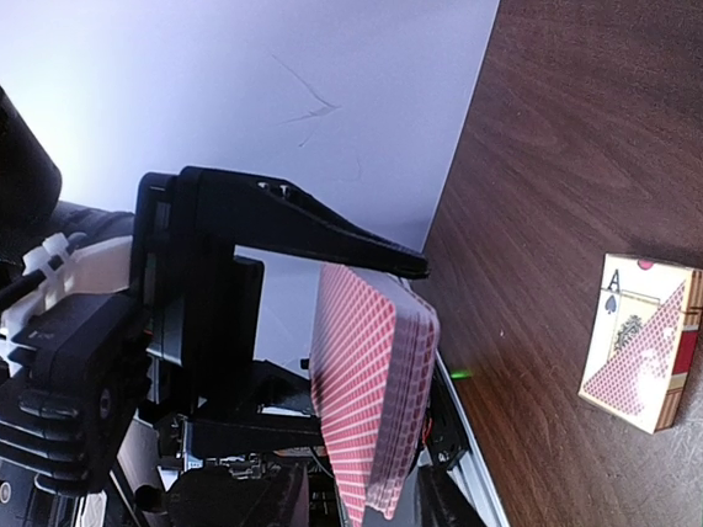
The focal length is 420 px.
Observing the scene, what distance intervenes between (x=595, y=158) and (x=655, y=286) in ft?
0.371

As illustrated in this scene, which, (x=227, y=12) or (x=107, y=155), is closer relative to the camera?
(x=227, y=12)

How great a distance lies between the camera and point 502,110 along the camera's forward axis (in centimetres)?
37.3

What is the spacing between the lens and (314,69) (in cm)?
44.7

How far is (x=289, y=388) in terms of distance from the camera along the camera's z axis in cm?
18.2

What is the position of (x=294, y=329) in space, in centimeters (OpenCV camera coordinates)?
(-9.2, 10.7, 67.1)

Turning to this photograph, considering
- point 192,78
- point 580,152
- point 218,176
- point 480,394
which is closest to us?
point 218,176

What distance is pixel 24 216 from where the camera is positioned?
0.435ft

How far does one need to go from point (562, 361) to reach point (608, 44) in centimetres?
23.6

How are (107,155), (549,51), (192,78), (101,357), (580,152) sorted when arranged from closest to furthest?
(101,357)
(580,152)
(549,51)
(192,78)
(107,155)

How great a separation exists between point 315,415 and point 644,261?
0.621 ft

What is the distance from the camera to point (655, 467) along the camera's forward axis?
178 millimetres

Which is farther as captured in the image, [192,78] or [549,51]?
[192,78]

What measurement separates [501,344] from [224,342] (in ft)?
0.871

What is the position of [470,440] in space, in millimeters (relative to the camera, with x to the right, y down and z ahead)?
(120, 177, 383)

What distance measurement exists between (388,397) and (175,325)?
3.17 inches

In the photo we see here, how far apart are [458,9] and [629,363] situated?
1.340ft

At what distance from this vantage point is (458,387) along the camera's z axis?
1.381 ft

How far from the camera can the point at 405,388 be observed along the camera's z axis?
0.312 ft

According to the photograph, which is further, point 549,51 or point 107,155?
point 107,155

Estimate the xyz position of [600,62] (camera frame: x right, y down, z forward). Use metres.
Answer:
(0.181, -0.147, 0.243)

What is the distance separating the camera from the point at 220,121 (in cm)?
47.4

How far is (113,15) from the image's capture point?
0.371 meters
